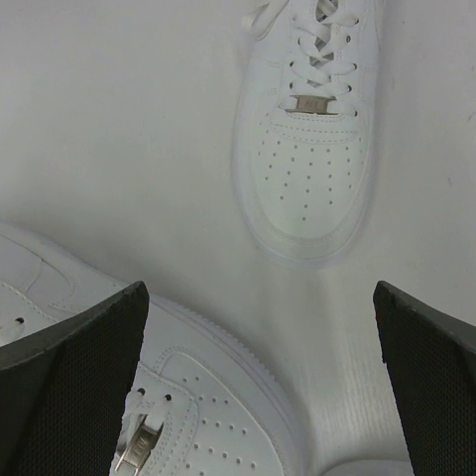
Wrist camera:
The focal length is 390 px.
[INFO] lateral gap to the white sneaker at pixel x=220, y=414: left 0.020 meters
[INFO] the shoe at pixel x=303, y=126 distance from fingertips: 0.115 meters
